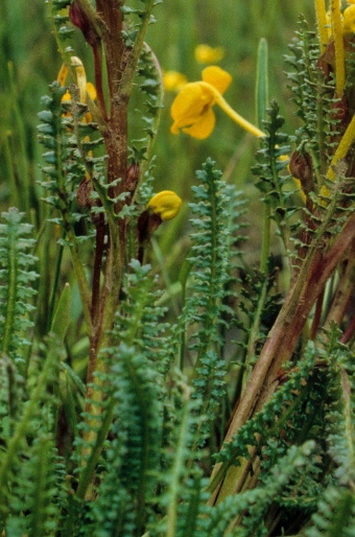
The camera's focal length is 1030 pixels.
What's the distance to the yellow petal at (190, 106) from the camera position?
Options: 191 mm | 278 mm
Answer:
278 mm
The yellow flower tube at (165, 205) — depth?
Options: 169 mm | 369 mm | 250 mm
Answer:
250 mm
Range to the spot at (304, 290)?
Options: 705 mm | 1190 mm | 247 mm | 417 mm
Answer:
247 mm
